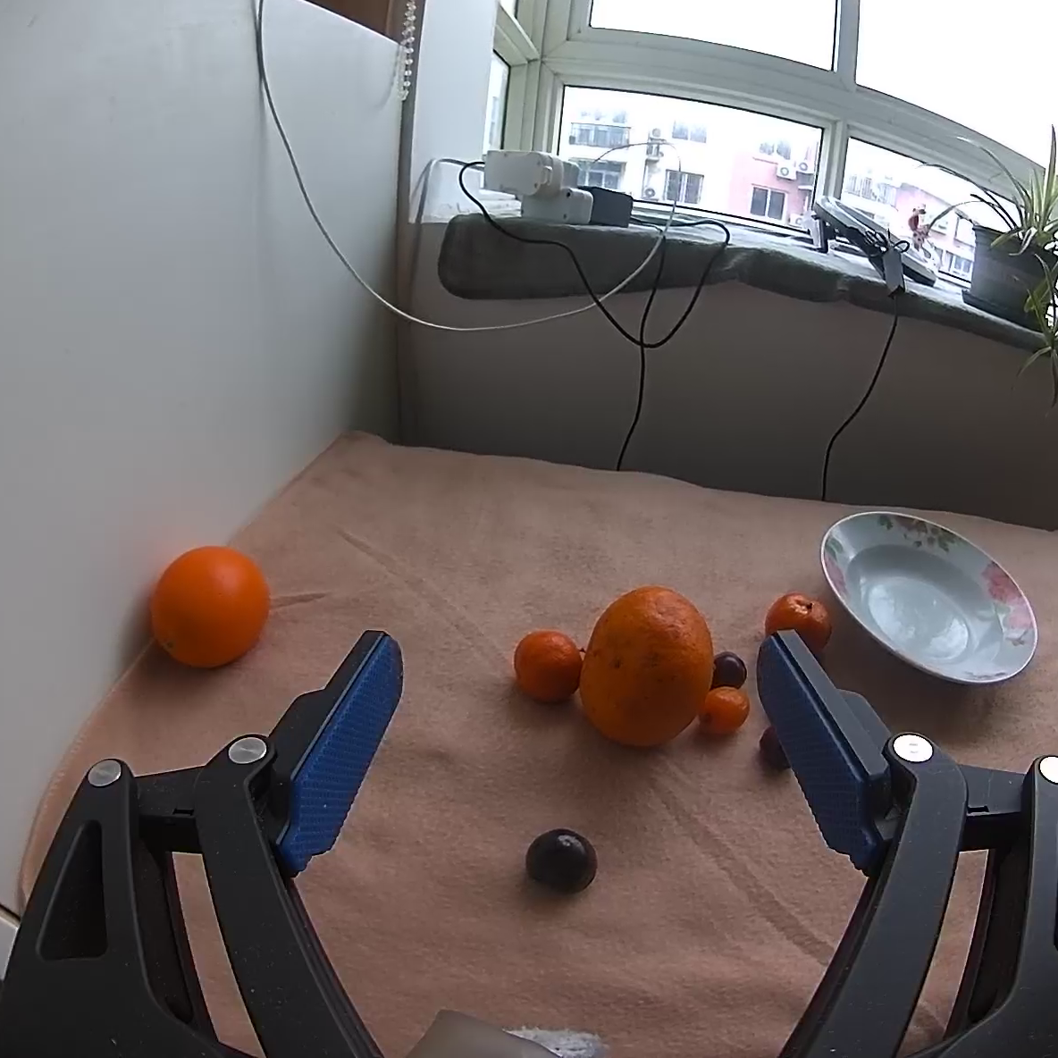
what is distance of the plate to the camera
(Unit: m) about 0.363 meters
Depth to the big orange at (647, 668), please. (Unit: m) about 0.221 meters
How far is the big orange at (647, 668) to the plate at (911, 580) (m)? about 0.267 meters
Wider than 0.038 meters? I mean the big orange at (647, 668). (yes/no) yes
